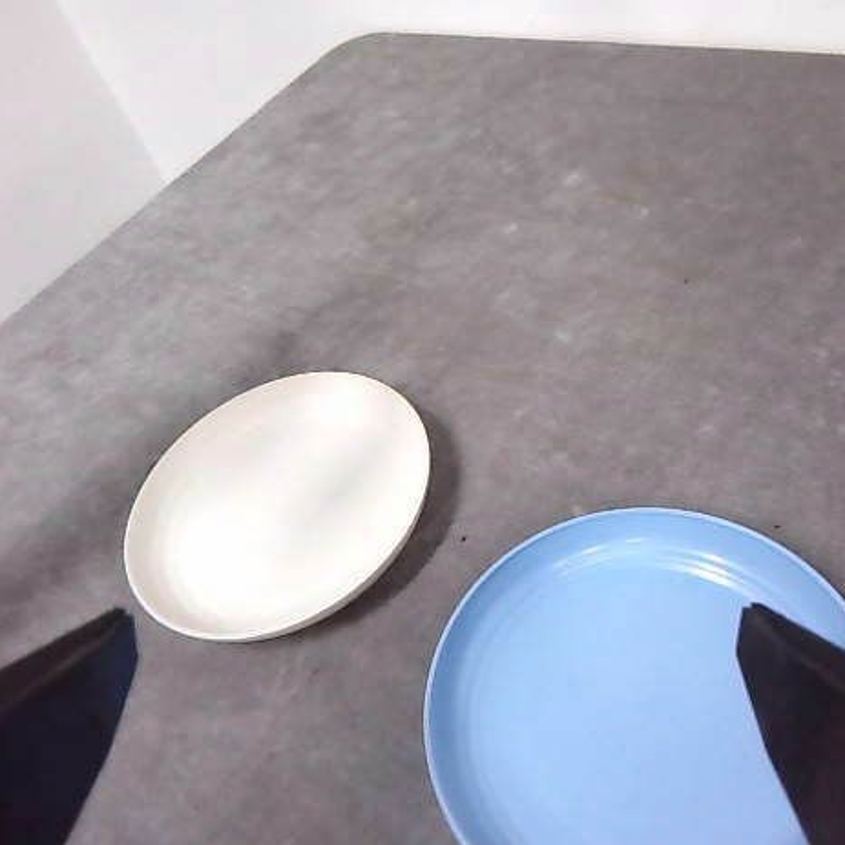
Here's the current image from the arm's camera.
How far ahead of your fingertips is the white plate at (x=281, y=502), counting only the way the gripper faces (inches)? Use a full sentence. Looking down the gripper's axis, the fingertips are behind the white plate at (x=281, y=502) by 15 inches.
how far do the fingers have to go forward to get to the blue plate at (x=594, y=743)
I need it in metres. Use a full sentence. The forward distance from the fingertips along the gripper's pointing direction to the blue plate at (x=594, y=743) is 0.20 metres.
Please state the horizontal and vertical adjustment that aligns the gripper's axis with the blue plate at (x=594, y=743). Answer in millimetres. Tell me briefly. Move 71 millimetres right and 195 millimetres down.
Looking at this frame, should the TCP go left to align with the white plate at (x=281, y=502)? yes
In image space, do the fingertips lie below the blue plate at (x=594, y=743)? No.
